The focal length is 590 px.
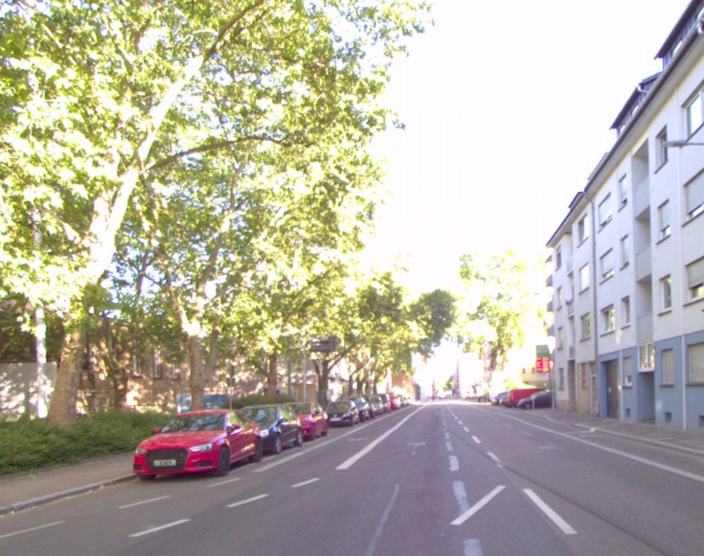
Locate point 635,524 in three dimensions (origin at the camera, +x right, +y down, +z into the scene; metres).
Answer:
(3.54, 3.02, 6.58)

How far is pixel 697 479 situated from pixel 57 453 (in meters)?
13.7

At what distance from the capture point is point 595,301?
3189 cm

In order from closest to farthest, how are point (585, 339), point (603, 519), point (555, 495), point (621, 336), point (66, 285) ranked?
point (603, 519)
point (555, 495)
point (66, 285)
point (621, 336)
point (585, 339)

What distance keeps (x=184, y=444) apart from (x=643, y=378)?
20.1 m

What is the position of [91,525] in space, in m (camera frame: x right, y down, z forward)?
(-3.70, 3.61, 8.62)

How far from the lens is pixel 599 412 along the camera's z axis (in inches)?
1182

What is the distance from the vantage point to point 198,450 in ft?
39.6

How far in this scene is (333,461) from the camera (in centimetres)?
1509

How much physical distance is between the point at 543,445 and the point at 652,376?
1015cm

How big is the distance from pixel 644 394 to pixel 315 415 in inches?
558

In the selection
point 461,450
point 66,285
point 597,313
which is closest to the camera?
point 66,285

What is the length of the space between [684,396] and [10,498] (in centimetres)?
1959

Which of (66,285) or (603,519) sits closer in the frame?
(603,519)

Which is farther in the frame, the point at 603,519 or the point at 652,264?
the point at 652,264

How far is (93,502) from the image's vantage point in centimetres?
1090

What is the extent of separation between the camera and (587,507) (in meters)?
7.66

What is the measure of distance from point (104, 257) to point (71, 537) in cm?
958

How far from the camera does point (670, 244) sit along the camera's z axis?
2126cm

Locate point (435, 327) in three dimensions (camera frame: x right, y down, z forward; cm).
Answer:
(770, 445, 5214)

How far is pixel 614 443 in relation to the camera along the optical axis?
17.7 meters

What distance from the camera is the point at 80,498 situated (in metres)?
11.2

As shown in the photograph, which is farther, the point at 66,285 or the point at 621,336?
the point at 621,336
